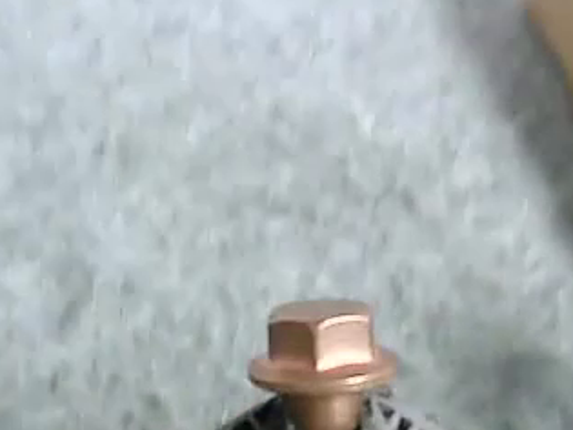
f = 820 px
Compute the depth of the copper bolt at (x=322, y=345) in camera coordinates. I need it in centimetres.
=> 11.3 centimetres.
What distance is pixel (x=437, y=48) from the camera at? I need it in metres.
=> 0.265 metres.
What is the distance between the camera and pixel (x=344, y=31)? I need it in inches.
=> 10.5 inches.
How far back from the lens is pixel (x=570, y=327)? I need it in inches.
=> 7.9 inches.
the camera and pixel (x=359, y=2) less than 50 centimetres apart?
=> Yes.
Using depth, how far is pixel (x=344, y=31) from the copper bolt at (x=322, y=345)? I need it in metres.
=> 0.171 metres.
